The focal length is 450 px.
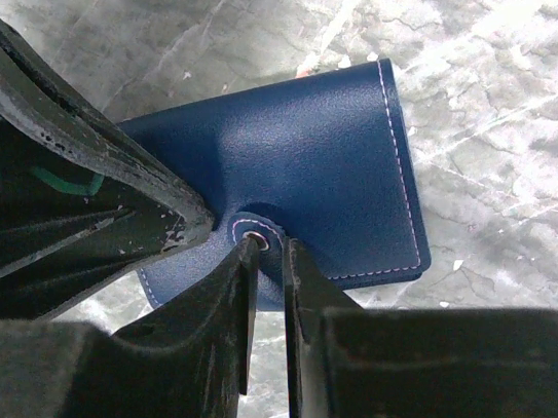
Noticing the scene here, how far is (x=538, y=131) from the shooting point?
13.6 centimetres

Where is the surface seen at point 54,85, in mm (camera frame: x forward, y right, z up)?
(98, -50, 27)

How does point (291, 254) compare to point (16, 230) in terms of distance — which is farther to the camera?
point (291, 254)

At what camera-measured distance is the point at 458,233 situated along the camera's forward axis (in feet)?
0.508

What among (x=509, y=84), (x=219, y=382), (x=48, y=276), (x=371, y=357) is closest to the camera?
(x=371, y=357)

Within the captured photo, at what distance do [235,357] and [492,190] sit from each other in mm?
100

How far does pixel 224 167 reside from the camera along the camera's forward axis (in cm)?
14.6

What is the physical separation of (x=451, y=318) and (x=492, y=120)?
4.78 inches

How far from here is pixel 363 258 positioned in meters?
0.151

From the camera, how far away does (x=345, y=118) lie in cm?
13.5

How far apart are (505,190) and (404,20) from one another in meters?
0.065

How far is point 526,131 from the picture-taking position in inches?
5.39

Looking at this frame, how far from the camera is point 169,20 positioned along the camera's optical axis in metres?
0.142

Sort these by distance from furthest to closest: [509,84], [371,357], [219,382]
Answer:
[509,84] → [219,382] → [371,357]

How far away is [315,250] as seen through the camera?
0.500 ft

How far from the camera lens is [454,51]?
5.17 inches

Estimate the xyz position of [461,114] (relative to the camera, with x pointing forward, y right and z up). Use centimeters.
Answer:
(13.8, 5.8, 3.0)

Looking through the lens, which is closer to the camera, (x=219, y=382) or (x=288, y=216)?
(x=219, y=382)

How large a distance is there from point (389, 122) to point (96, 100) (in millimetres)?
102

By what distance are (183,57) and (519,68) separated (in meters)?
0.105

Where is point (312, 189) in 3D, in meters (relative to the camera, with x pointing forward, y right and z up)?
(0.145, 0.011, 0.006)

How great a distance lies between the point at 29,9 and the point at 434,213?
6.06 inches

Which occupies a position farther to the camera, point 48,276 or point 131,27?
point 131,27
